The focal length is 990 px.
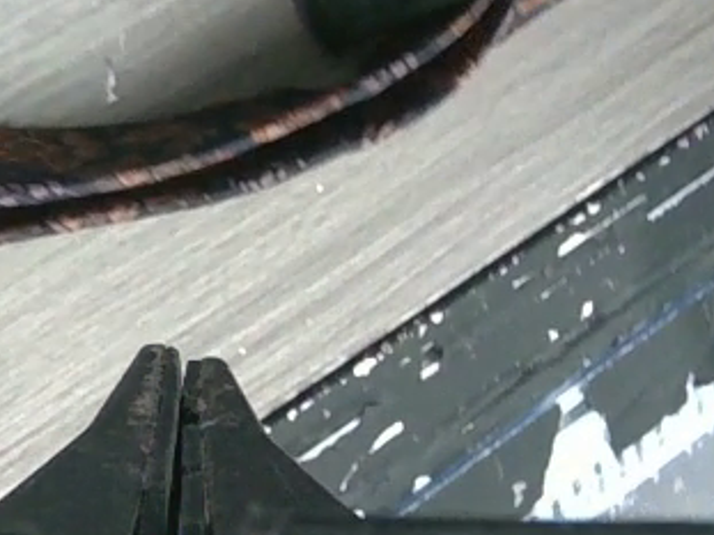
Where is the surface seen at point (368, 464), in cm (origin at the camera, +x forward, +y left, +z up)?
(33.7, -0.3, -6.6)

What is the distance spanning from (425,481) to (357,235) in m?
0.099

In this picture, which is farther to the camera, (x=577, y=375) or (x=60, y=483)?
(x=577, y=375)

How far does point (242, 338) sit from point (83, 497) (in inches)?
8.24

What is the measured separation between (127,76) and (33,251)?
0.051 m

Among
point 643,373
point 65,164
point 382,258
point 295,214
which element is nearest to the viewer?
point 65,164

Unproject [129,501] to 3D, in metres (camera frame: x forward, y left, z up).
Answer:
(0.084, 0.020, -0.020)

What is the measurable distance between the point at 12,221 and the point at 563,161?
0.622ft

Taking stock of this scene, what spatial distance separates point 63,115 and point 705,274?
261mm

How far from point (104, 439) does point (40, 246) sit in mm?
161

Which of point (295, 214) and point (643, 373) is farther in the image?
point (643, 373)

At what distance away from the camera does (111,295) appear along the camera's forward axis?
0.264 m

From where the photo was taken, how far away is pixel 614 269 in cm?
37.1

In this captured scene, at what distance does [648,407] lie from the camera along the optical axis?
1.325 ft

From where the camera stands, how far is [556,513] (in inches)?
15.47

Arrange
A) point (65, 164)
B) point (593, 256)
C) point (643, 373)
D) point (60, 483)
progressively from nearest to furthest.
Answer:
point (60, 483) < point (65, 164) < point (593, 256) < point (643, 373)

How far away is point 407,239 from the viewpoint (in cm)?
31.6

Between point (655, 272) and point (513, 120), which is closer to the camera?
point (513, 120)

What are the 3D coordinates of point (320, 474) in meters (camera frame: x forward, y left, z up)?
(0.326, 0.013, -0.067)

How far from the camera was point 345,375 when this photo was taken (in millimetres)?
320

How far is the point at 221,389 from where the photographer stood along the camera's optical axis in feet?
0.394

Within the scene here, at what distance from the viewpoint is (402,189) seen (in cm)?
30.8

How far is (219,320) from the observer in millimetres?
286
